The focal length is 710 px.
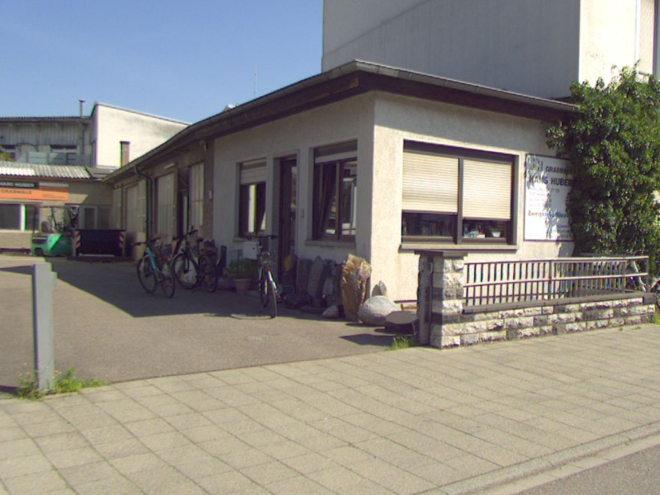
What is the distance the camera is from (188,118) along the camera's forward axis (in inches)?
572

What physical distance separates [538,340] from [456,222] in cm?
409

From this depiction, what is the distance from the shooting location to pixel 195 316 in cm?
1018

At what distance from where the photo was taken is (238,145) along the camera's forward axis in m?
13.5

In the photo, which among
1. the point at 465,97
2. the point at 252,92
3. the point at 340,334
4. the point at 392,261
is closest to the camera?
the point at 392,261

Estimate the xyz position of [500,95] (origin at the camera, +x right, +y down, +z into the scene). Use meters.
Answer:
(2.76, -2.36, 11.28)

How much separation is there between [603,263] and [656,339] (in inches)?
65.5

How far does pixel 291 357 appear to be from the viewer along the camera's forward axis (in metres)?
7.66

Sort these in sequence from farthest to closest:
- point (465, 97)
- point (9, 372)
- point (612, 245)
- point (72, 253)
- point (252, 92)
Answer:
point (72, 253) > point (612, 245) > point (252, 92) > point (465, 97) > point (9, 372)

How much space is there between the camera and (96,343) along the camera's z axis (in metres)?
7.96

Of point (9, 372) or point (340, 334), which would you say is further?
point (340, 334)

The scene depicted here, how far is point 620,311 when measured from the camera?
35.1 ft

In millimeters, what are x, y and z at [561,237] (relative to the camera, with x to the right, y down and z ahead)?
(4236, -180, 12721)

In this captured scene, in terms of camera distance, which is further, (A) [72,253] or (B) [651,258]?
(A) [72,253]

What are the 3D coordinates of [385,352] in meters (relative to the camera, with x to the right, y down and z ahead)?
(0.64, 1.14, 8.00)

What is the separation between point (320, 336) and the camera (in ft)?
28.8

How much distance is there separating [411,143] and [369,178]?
1.03 metres

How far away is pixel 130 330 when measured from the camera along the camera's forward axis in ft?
29.2

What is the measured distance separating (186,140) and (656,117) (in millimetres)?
10361

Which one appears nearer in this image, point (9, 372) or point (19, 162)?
point (9, 372)

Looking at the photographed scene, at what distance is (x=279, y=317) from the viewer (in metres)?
10.3

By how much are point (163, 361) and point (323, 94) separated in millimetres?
4843

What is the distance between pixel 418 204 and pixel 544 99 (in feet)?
9.76
